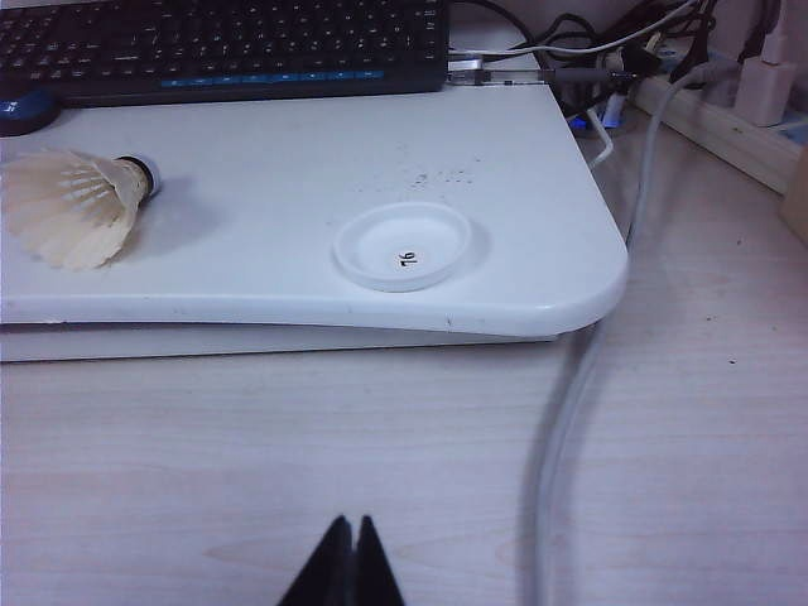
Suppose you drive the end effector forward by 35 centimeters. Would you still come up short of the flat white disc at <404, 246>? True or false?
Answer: False.
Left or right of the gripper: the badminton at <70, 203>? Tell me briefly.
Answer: Left, no doubt.
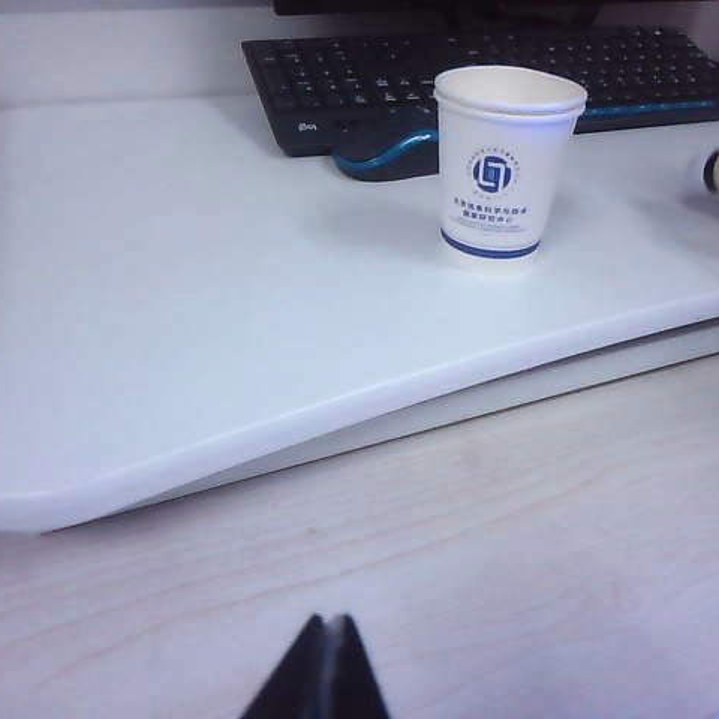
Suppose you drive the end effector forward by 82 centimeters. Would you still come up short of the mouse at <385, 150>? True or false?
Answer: False.
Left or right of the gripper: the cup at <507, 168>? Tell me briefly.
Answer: Right, no doubt.
